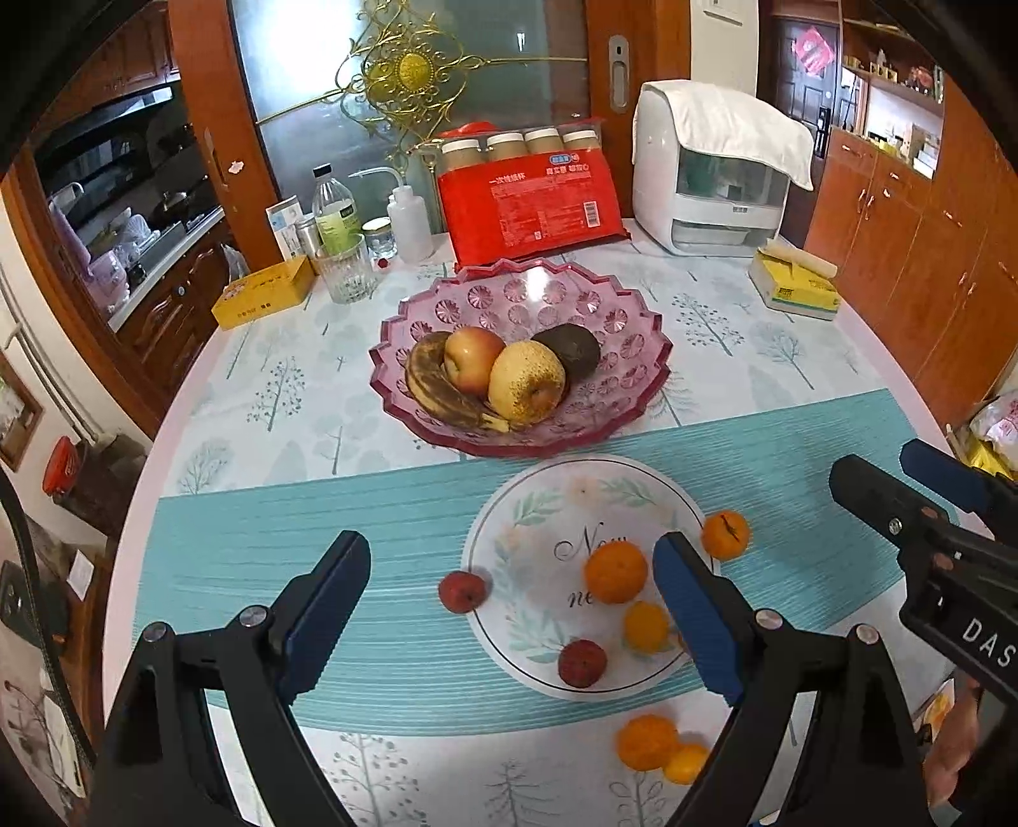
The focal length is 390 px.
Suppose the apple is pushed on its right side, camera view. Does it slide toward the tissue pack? No.
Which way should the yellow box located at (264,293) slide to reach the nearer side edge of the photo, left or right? Left.
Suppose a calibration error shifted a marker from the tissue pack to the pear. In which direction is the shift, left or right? Left.
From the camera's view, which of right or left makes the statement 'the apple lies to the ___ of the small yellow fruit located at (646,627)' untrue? Right.
